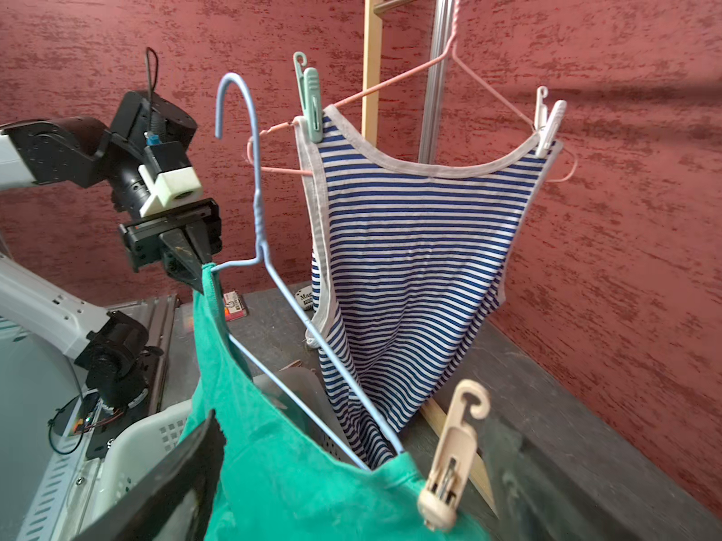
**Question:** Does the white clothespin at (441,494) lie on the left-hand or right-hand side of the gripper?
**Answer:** Pretty sure it's right.

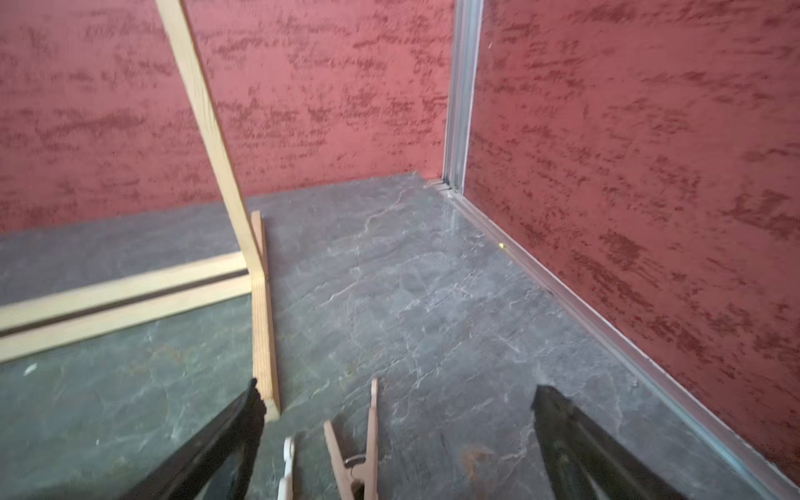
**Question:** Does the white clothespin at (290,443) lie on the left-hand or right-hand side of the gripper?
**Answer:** Pretty sure it's left.

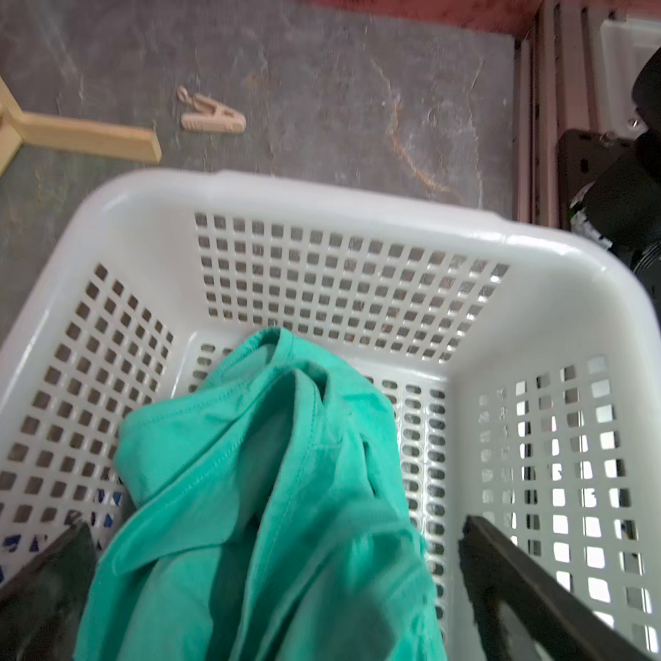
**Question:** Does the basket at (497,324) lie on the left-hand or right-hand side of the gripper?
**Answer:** Pretty sure it's right.

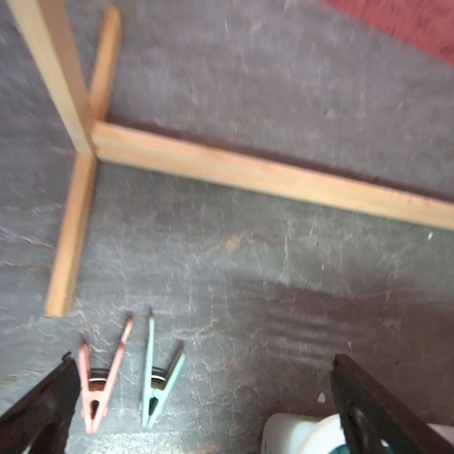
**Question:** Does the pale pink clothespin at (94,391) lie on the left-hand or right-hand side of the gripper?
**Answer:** Pretty sure it's left.

